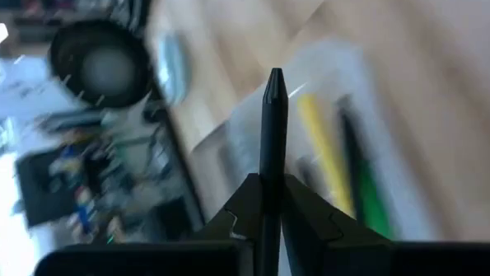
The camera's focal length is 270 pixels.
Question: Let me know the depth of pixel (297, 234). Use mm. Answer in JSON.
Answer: {"estimate_mm": 84}

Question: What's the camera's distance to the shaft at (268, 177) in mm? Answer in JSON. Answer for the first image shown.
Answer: {"estimate_mm": 101}

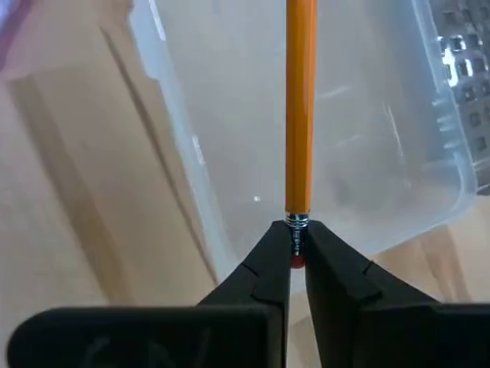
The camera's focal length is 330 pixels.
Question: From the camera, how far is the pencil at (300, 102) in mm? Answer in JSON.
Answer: {"estimate_mm": 76}

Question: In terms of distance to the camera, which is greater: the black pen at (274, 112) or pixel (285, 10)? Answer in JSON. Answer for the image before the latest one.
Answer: {"estimate": "pixel (285, 10)"}

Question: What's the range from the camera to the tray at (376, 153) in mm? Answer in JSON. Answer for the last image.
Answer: {"estimate_mm": 183}

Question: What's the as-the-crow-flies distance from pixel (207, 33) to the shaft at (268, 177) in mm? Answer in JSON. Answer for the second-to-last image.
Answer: {"estimate_mm": 274}

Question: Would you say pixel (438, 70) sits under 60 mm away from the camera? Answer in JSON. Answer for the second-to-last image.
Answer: {"estimate": false}

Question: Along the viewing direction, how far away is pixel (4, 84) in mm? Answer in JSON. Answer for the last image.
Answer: {"estimate_mm": 140}

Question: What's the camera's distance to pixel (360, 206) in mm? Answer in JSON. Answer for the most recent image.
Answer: {"estimate_mm": 178}

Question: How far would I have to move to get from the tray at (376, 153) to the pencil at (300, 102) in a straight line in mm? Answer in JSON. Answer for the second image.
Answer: {"estimate_mm": 123}

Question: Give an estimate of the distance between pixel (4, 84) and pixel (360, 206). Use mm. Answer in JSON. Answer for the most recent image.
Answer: {"estimate_mm": 172}

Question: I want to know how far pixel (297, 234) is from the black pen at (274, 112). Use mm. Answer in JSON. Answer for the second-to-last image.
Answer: {"estimate_mm": 44}

